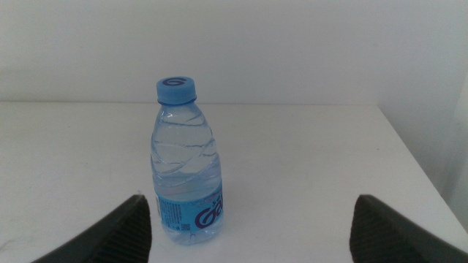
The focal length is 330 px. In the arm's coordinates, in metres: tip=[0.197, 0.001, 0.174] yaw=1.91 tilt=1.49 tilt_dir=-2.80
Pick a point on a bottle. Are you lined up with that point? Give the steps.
Bottle: at (186, 167)
Spot straight below the gripper: below the picture
Gap right in the picture ~ -0.049 m
Gap up in the picture ~ 0.152 m
Picture right, in the arm's axes = (cos(yaw), sin(yaw)) = (cos(1.91), sin(1.91)) = (-0.333, 0.943)
Picture up, in the arm's axes = (-sin(yaw), cos(yaw)) = (-0.943, -0.333)
Move = gap right * picture right + gap up * picture up = -0.049 * (-0.333, 0.943) + 0.152 * (-0.943, -0.333) = (-0.127, -0.097) m
Goal = tip + move = (0.197, 0.001) + (-0.127, -0.097) = (0.070, -0.096) m
Distance to move = sqrt((-0.127)**2 + (-0.097)**2) = 0.160 m
Lined up (within 0.02 m)? 0.160 >= 0.02, so no
